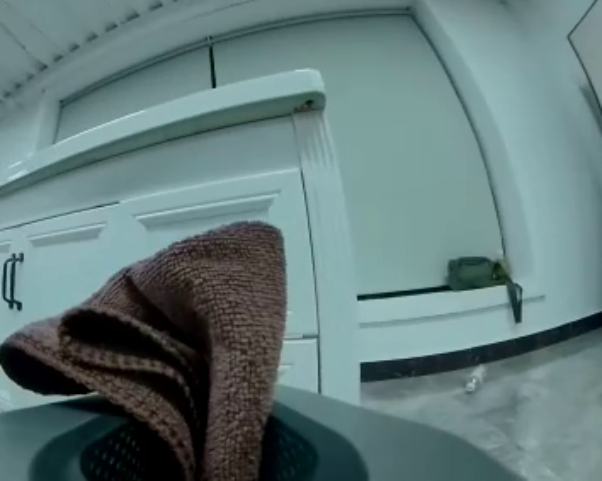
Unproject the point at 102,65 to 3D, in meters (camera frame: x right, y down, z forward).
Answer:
(-1.720, -1.739, 1.668)

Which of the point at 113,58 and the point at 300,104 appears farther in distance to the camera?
the point at 113,58

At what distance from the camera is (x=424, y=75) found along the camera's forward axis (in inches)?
67.76

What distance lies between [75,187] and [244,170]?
33.4cm

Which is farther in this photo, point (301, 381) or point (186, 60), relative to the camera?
point (186, 60)

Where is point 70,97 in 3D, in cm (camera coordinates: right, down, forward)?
(-228.0, -160.3, 177.6)

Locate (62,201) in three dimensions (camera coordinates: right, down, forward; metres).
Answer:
(-0.448, -0.084, 0.349)

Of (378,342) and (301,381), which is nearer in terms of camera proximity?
(301,381)

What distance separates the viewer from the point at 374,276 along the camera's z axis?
4.840ft

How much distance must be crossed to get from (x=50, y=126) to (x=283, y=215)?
9.587 ft

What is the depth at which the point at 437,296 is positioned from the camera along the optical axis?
1.350 m

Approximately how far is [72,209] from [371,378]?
1.362 metres

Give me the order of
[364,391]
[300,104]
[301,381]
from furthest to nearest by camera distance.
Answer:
[364,391]
[300,104]
[301,381]

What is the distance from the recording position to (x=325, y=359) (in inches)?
12.65

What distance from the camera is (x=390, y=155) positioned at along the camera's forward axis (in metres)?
1.600

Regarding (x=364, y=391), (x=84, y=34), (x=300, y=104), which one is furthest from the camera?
(x=84, y=34)

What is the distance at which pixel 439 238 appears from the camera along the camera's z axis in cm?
150.6

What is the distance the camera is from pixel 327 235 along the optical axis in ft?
1.139

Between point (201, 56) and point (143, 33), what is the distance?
1.861 ft

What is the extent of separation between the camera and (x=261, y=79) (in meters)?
0.349

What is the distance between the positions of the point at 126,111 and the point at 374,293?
2328mm

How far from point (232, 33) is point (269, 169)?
2.258m

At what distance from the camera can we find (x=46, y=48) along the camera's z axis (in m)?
1.345
